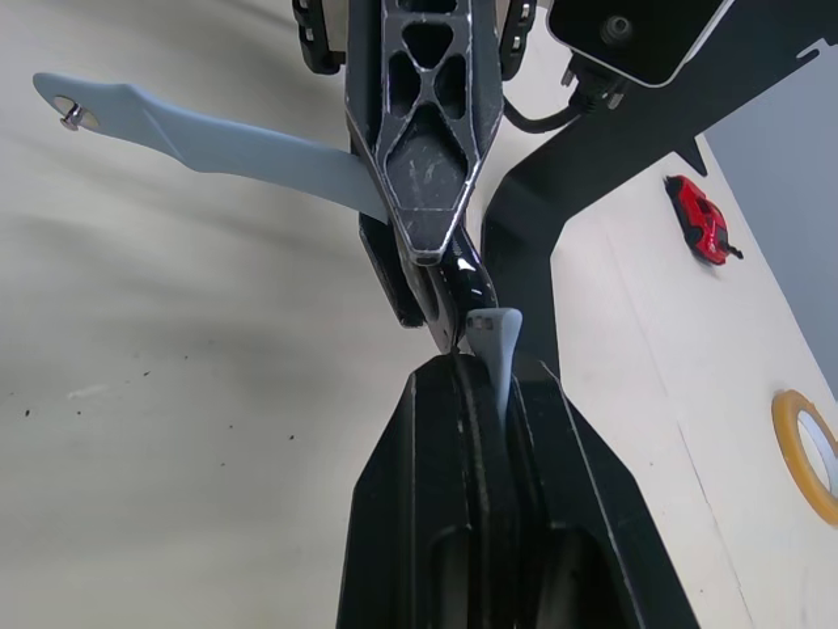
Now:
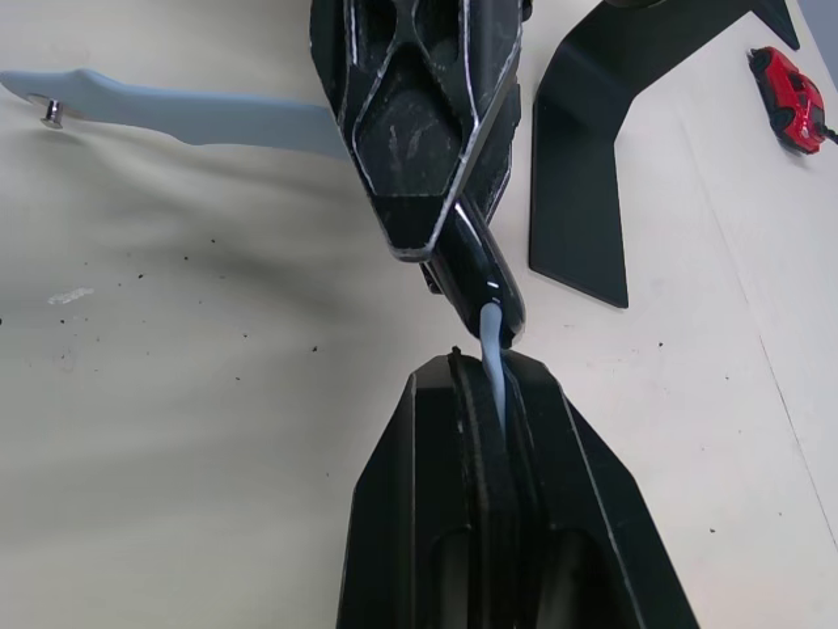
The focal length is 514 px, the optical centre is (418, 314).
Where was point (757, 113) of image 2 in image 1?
[673, 229]
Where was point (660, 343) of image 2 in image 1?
hidden
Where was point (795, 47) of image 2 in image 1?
[703, 174]
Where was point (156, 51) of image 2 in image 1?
[171, 182]
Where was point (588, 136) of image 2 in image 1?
[528, 252]
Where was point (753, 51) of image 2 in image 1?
[668, 178]
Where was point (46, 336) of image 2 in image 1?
[65, 424]
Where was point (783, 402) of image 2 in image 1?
[702, 488]
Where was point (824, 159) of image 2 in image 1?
[730, 270]
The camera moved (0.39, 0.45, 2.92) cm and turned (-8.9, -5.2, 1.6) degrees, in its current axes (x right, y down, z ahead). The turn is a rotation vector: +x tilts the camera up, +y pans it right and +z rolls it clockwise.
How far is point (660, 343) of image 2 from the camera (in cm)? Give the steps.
In image 1: hidden, so can't triangulate
Depth by eye: about 23.4 cm
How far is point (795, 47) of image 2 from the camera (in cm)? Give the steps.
In image 1: (703, 174)
Lens distortion: too large to triangulate
Depth by eye: about 52.6 cm
